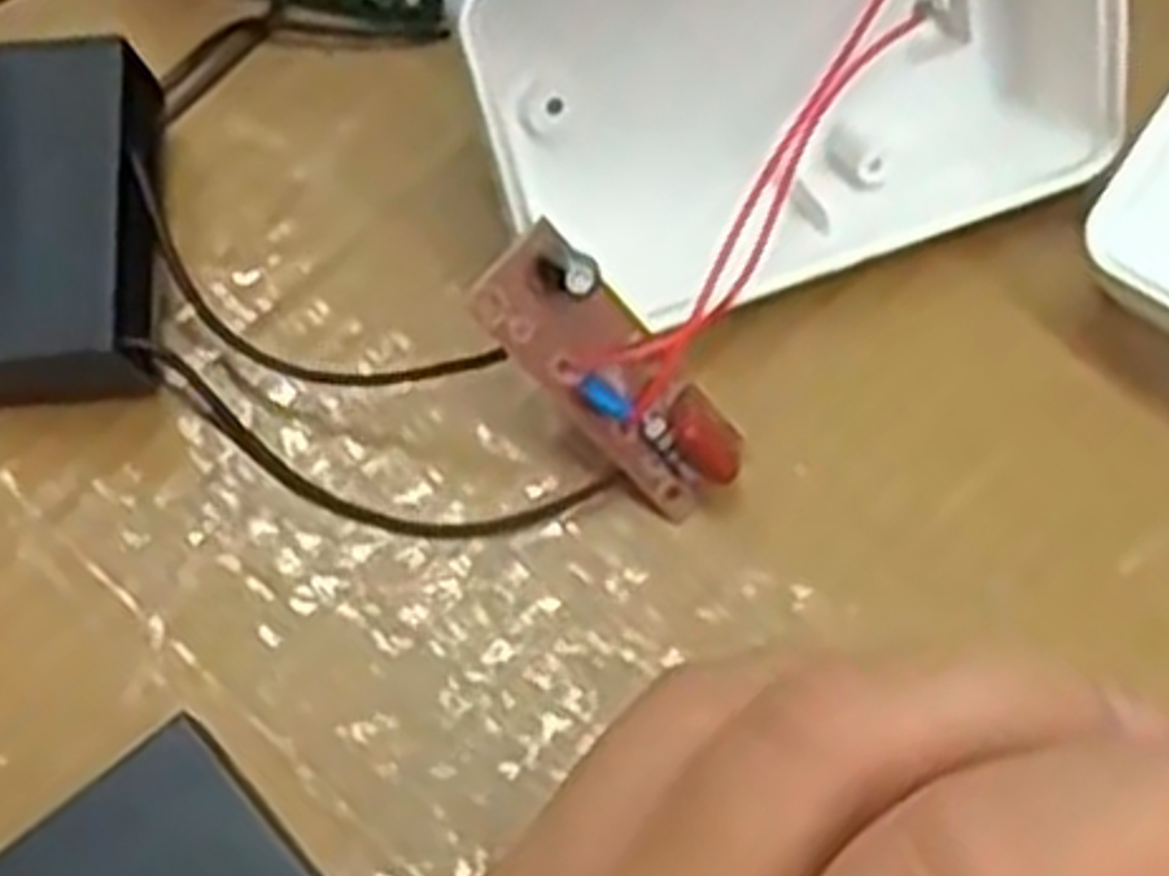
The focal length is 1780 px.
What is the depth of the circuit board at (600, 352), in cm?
23.8
